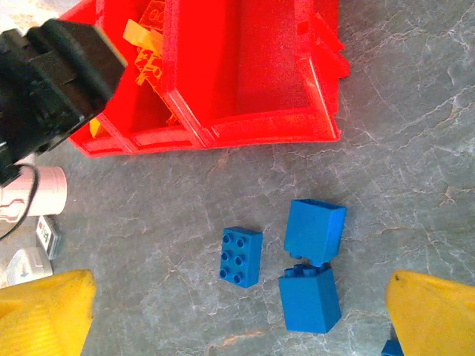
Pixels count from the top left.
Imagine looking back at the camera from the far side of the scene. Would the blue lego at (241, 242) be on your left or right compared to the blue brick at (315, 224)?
Right

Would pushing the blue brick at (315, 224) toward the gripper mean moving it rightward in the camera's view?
No

